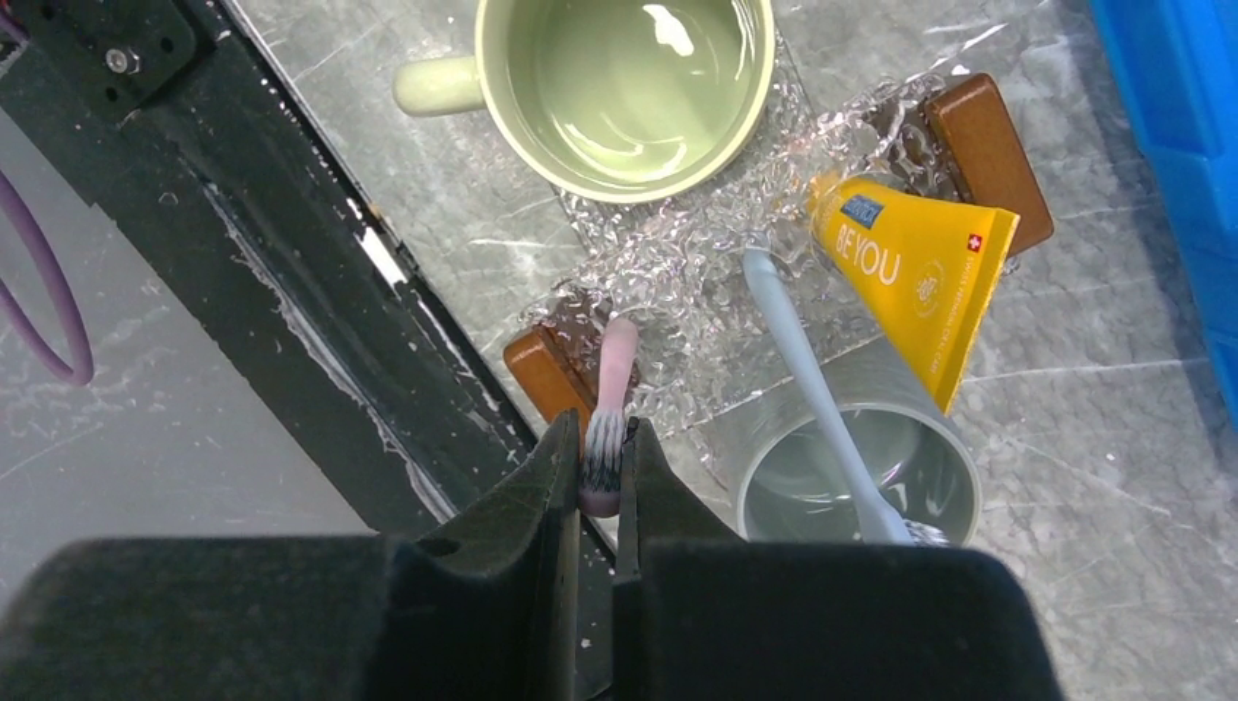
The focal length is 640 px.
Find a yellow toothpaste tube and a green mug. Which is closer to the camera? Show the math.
Yellow toothpaste tube: at (917, 249), depth ≈ 16.1 cm
Green mug: at (621, 83), depth ≈ 27.5 cm
Compare the depths: 16.1 < 27.5
Closer to the camera: yellow toothpaste tube
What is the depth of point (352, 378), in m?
0.34
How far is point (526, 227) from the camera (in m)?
0.30
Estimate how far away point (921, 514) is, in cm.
26.7
